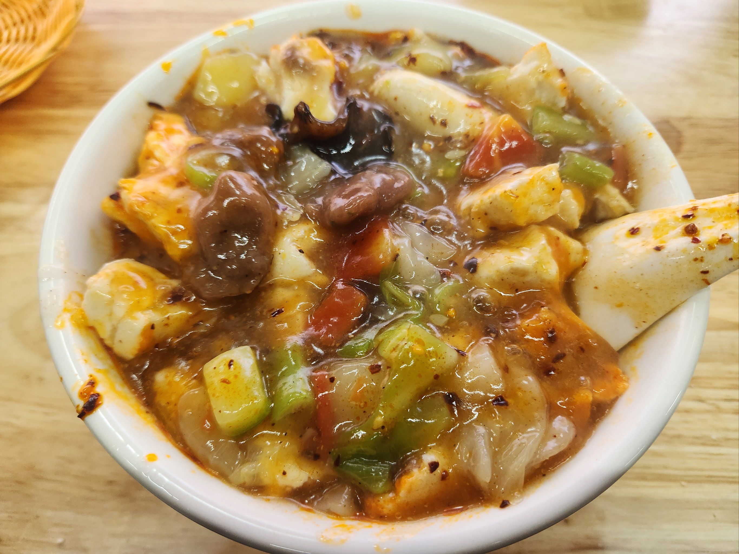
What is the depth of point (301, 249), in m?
0.148
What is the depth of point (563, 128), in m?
0.172
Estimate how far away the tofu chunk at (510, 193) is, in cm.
16.1
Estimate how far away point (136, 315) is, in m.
0.133
